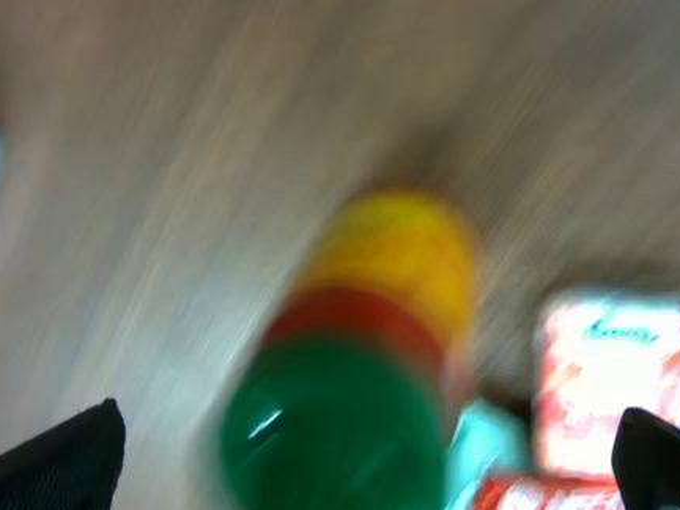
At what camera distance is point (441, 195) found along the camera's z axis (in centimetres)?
21.5

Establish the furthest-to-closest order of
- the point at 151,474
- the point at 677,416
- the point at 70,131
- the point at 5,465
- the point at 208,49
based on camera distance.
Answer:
the point at 151,474, the point at 70,131, the point at 208,49, the point at 677,416, the point at 5,465

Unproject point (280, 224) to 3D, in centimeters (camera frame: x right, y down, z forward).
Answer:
(-2.6, -1.4, 23.3)

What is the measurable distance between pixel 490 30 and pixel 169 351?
0.209 metres

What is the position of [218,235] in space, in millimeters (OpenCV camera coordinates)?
(-56, -9, 240)

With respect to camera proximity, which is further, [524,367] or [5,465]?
[524,367]

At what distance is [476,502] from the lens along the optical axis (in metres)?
0.199

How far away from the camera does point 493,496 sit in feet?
0.650

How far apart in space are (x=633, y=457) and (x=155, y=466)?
0.848ft

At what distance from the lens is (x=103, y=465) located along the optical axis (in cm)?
9.1

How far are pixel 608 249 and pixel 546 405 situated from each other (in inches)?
2.72

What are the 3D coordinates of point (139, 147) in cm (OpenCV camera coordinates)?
(-9.1, -4.9, 23.7)

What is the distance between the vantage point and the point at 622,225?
0.664ft

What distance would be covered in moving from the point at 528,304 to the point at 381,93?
0.110 m

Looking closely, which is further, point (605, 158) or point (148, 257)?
point (148, 257)

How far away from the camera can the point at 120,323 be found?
0.863 ft

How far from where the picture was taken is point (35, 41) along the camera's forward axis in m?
0.235

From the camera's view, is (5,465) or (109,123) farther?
(109,123)

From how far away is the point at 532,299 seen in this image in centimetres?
21.7

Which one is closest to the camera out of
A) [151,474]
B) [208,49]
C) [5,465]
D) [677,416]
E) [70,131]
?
[5,465]

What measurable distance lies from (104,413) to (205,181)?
15.7 cm

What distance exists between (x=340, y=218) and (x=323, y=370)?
11.5 centimetres

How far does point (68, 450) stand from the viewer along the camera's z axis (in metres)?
0.081
